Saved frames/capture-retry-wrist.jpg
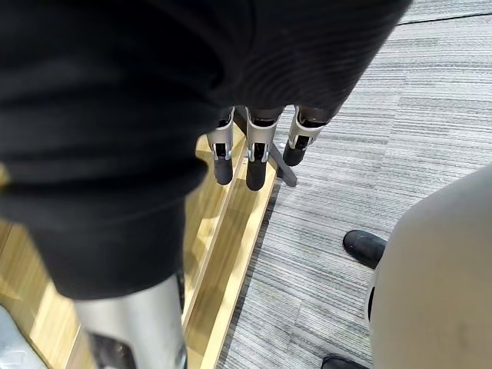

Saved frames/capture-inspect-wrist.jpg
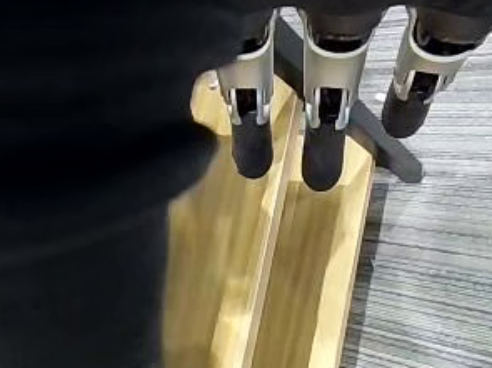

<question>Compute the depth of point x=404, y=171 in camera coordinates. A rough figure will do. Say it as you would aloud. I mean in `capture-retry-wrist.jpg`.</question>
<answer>twenty inches</answer>
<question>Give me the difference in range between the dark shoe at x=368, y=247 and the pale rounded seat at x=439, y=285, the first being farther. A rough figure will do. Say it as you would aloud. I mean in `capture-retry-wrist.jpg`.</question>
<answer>fourteen inches</answer>
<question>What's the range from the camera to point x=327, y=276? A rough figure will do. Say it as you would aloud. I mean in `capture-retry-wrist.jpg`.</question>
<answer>twenty inches</answer>
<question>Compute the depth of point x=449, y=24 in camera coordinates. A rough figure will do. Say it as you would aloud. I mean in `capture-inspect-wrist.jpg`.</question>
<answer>four inches</answer>
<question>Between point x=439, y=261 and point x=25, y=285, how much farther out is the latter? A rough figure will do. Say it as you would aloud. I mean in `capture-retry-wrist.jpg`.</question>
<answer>six inches</answer>
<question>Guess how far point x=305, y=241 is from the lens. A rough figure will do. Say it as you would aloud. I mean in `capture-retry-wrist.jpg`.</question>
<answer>twenty-two inches</answer>
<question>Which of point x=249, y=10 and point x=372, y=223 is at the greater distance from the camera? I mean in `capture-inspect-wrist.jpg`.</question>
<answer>point x=372, y=223</answer>
